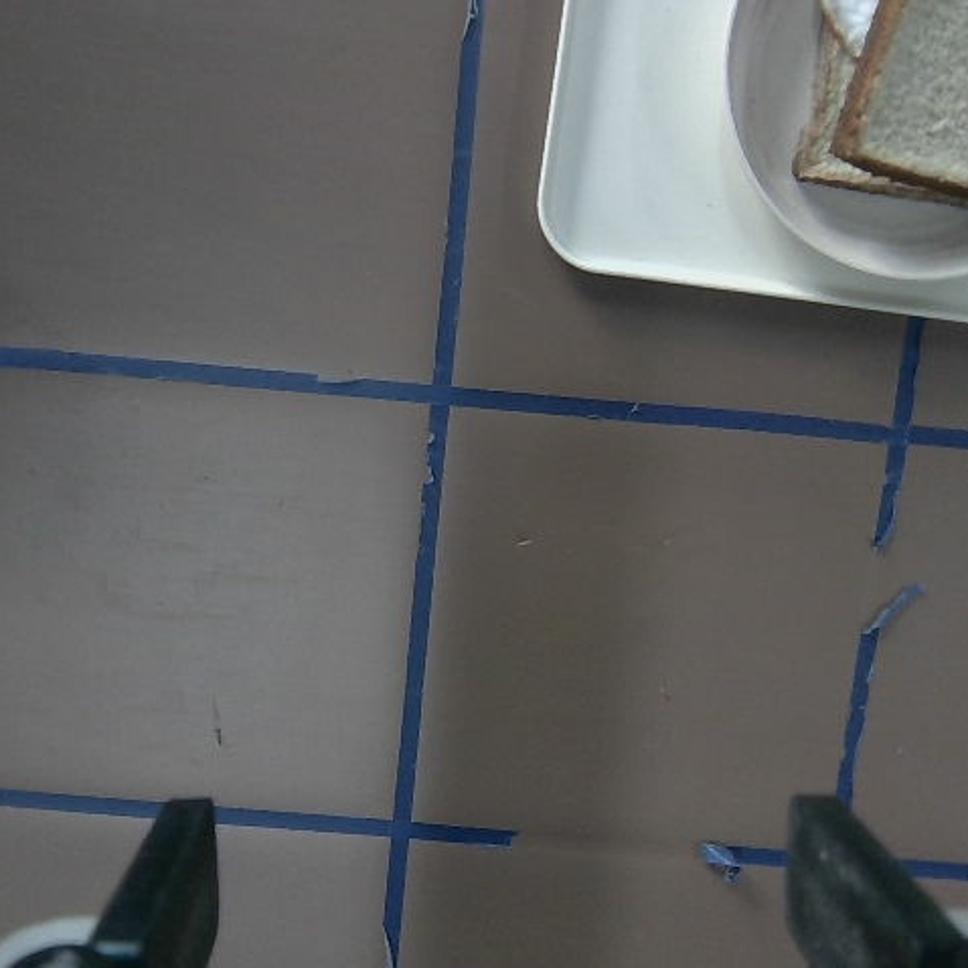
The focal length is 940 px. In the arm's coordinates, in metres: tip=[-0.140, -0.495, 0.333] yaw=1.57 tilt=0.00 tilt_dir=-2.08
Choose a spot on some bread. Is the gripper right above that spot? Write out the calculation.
Bread: pixel (952, 108)
Where the gripper would land: (446, 527)
Offset right in the image ≈ 0.241 m
Offset up in the image ≈ 0.201 m
Image right, in the arm's axes = (cos(yaw), sin(yaw)) = (cos(1.57), sin(1.57)) = (0.001, 1.000)
Image up, in the arm's axes = (-sin(yaw), cos(yaw)) = (-1.000, 0.001)
Move = offset right * image right + offset up * image up = 0.241 * (0.001, 1.000) + 0.201 * (-1.000, 0.001) = (-0.201, 0.241) m
Goal = tip + move = (-0.140, -0.495) + (-0.201, 0.241) = (-0.341, -0.254) m
Length of the move = sqrt((-0.201)^2 + 0.241^2) = 0.314 m
Lined up (within 0.02 m)? 0.314 >= 0.02, so no
